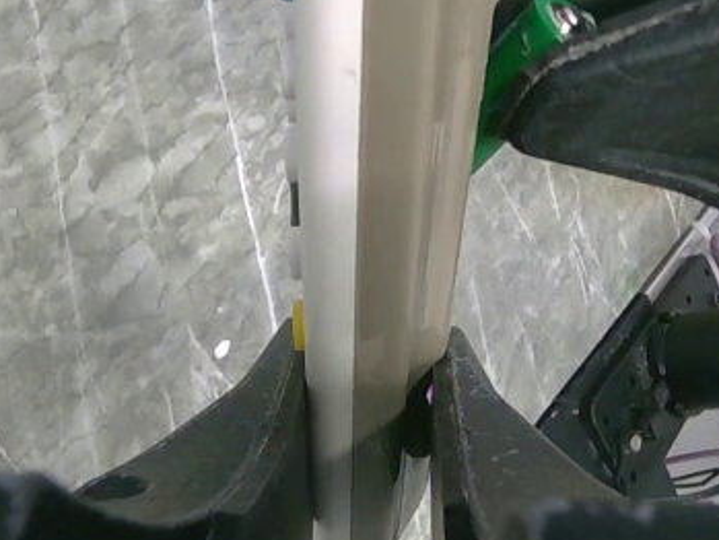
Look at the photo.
**Where along the depth axis is the surface at (483,435), counting from the camera? Answer in metres. Leave out the unit.**
0.093

**Where along the depth axis is the surface at (48,114), counting from the camera? Answer in metres. Leave out the unit.**
0.291

**Where along the depth axis is the surface at (678,128), counting from the camera? Answer in metres. Leave out the unit.**
0.101

**Where along the depth axis is the surface at (647,532), counting from the camera? Answer in metres. Leave out the unit.**
0.034

**Where along the depth axis is the surface at (99,293), counting from the camera? Answer in metres. Leave out the unit.**
0.291

